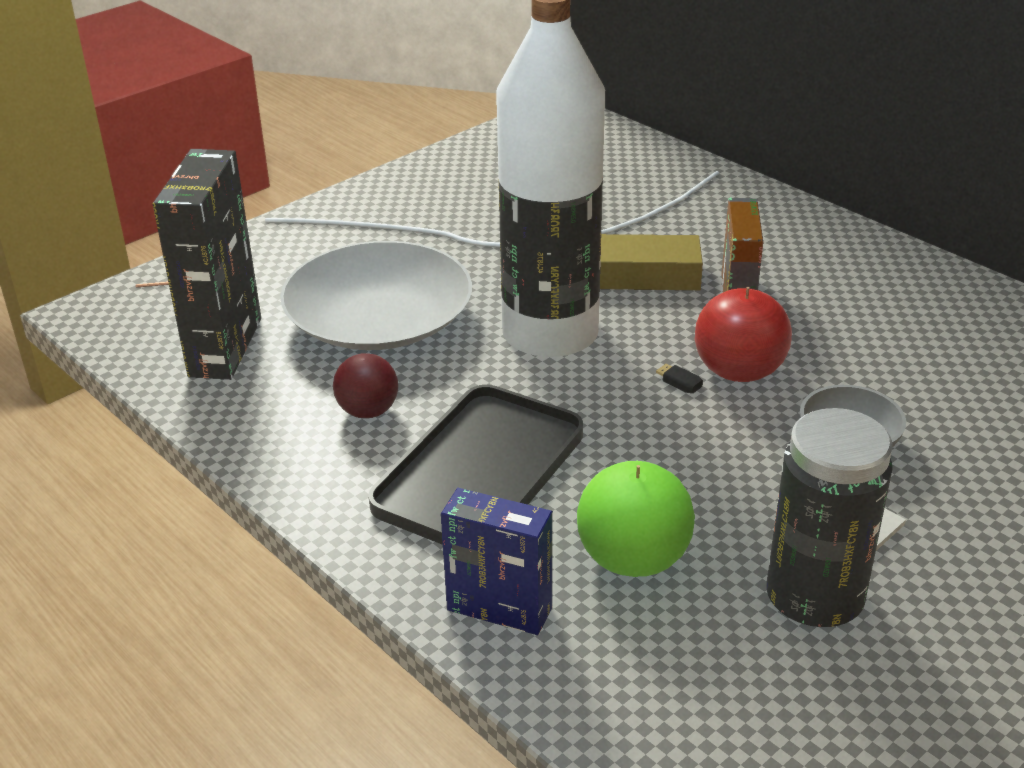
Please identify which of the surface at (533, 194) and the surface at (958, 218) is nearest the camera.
Comparing the surface at (533, 194) and the surface at (958, 218), the smaller distance from the camera belongs to the surface at (533, 194).
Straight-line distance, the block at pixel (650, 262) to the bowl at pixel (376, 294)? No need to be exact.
Measured in 3D, the distance from the block at pixel (650, 262) to the bowl at pixel (376, 294) is 26 cm.
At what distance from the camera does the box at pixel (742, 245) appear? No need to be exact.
The depth of the box at pixel (742, 245) is 116 cm.
